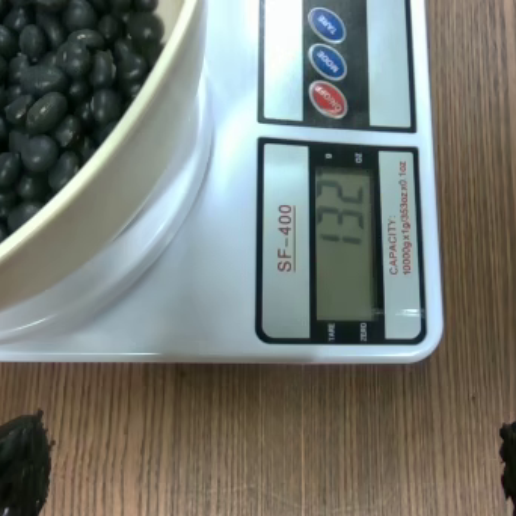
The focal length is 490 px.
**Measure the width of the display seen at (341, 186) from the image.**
It measures about 19 mm.

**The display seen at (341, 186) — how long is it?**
51 mm, roughly.

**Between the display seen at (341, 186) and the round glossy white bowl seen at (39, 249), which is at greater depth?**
That would be the display.

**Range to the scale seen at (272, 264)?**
156 mm, roughly.

